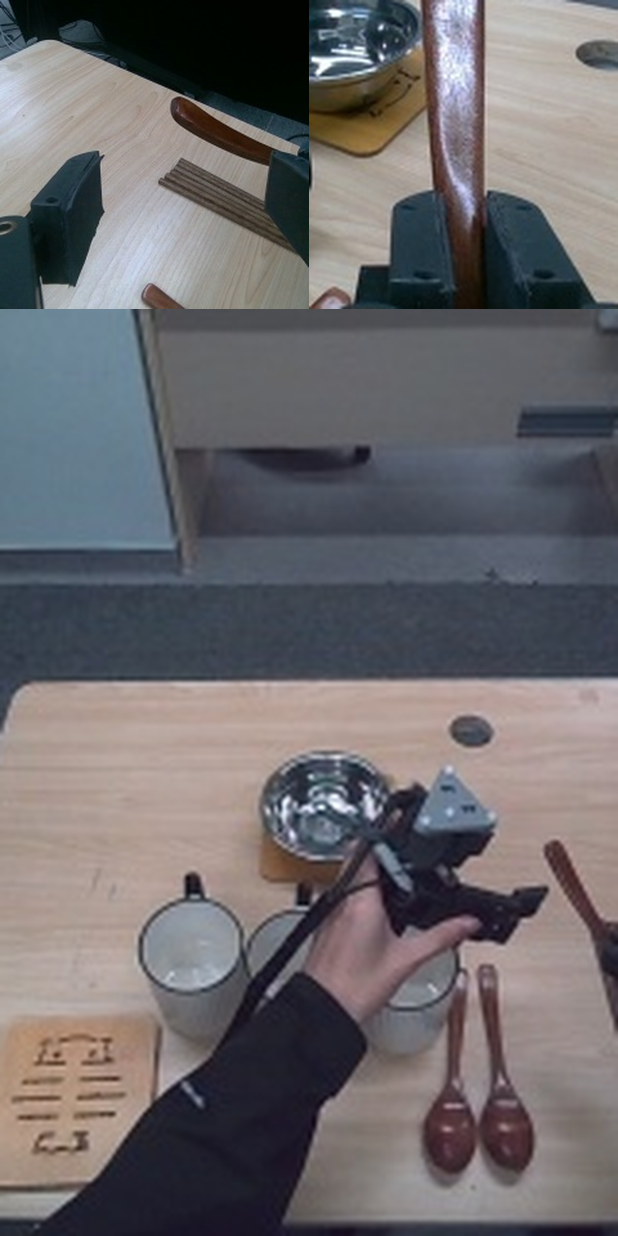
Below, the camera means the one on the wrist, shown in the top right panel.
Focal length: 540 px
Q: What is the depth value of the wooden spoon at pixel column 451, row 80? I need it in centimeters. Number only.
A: 10.8
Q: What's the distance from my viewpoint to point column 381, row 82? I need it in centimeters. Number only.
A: 37.7
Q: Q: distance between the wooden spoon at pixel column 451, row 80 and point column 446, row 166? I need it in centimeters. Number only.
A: 1.8
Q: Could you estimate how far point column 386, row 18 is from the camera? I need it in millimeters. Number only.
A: 418
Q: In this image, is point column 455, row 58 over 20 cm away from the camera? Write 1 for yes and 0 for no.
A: 0
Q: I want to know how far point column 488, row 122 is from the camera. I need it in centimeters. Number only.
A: 38.6
